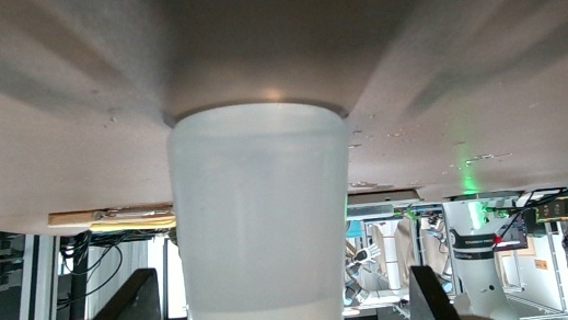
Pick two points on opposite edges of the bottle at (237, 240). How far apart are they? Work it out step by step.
Actual size ≈ 6.0 cm
Opposite edges: (178, 240), (344, 240)
Apparent size = 344 - 178 = 166 px
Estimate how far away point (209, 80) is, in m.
0.120
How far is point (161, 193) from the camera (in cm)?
41.5
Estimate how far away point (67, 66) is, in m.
0.101
